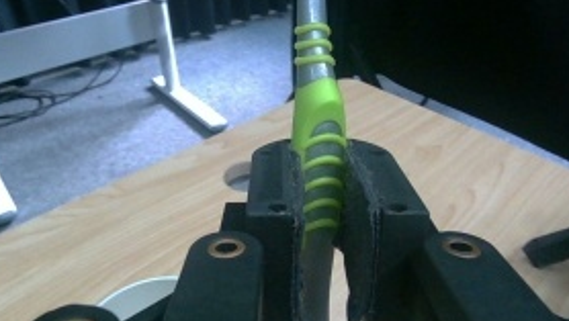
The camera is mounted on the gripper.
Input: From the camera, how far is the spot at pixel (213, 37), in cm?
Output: 238.7 centimeters
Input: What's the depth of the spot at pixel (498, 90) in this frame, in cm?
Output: 129.8 centimeters
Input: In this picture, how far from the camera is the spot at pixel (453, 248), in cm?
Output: 7.4 centimeters
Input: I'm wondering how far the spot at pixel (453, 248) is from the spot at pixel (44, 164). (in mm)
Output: 1617 millimeters
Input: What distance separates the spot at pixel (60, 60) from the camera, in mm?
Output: 1528 millimeters
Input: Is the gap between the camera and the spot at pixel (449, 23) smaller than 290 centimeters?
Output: Yes
